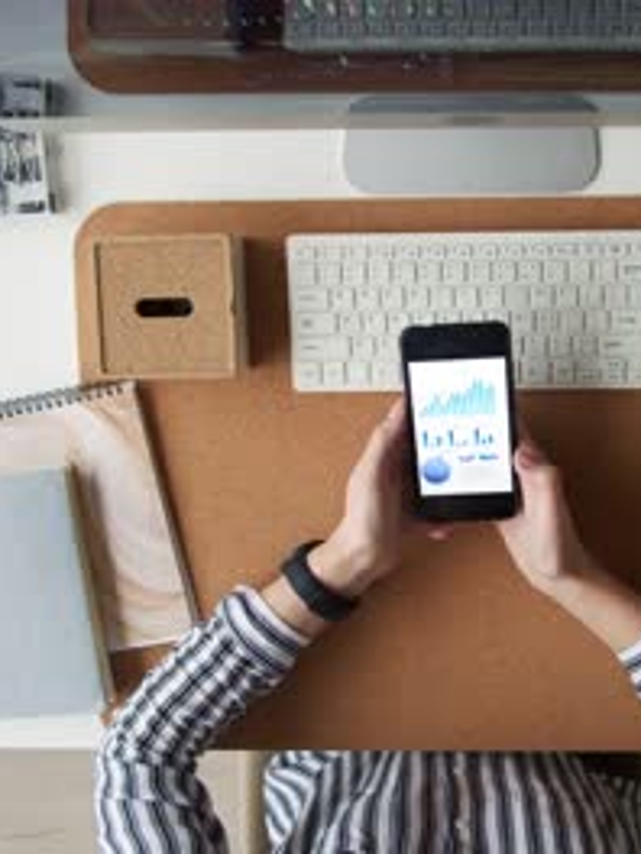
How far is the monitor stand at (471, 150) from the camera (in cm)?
75.3
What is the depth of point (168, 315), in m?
0.72
